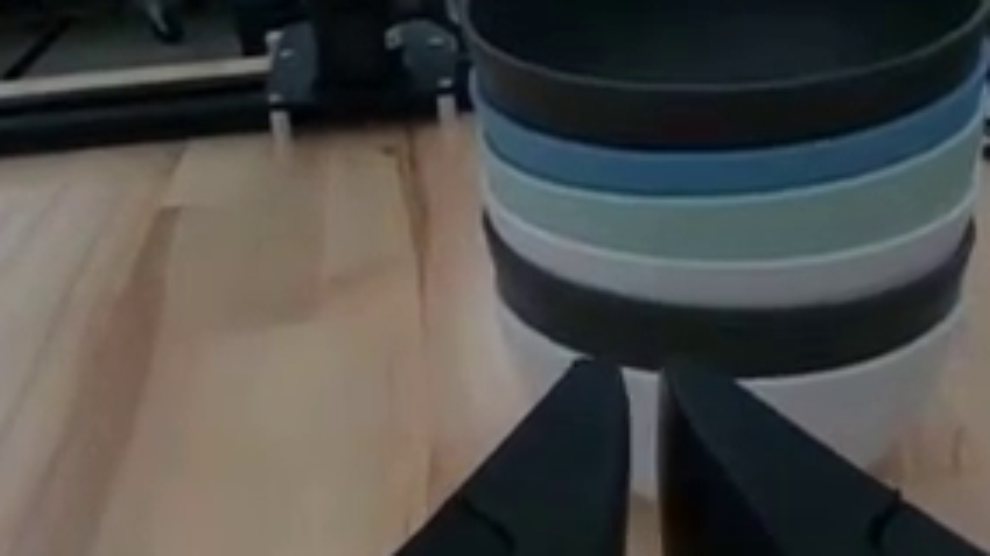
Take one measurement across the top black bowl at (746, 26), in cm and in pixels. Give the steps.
Physical span ≈ 14.5 cm
Opposite edges: (470, 29), (984, 29)
Apparent span = 984 − 470 = 514 px
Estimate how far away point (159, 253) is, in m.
0.574
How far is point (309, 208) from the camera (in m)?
0.619
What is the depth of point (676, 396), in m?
0.094
